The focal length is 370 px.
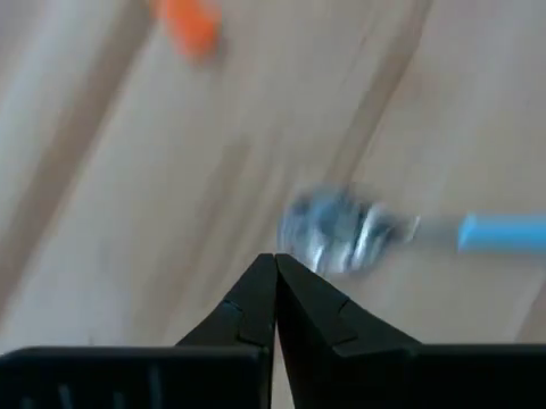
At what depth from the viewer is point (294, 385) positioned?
83mm

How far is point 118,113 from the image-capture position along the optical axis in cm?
13.6

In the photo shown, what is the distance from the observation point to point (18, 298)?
13.1cm

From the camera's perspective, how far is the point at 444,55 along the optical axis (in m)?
0.145

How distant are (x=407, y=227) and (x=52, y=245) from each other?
13.4cm

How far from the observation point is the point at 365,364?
0.048 meters

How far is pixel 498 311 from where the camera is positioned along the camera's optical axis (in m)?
0.142

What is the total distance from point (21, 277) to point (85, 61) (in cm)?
8.7

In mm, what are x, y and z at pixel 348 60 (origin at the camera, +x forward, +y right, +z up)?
(143, 28, 55)

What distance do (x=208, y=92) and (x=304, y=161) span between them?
1.76 inches

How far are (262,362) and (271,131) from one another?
11.3 centimetres

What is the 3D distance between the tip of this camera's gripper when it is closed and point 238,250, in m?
0.031

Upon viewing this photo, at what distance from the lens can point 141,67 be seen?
138 millimetres

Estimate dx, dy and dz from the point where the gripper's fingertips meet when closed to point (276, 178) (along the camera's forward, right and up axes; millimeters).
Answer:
(29, 0, 30)

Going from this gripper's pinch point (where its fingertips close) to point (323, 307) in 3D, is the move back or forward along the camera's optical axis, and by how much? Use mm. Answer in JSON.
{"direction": "back", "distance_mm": 38}

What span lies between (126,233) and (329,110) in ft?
0.293

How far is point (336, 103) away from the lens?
142 mm

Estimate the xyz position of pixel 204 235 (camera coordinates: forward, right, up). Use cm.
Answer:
(13.7, -2.6, -1.2)

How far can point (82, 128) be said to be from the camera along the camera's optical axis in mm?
135

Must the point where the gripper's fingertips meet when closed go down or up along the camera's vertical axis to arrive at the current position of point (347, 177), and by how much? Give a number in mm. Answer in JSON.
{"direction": "up", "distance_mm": 30}

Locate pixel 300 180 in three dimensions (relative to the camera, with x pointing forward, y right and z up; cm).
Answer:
(13.9, 1.0, 0.9)

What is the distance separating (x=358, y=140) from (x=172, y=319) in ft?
0.318
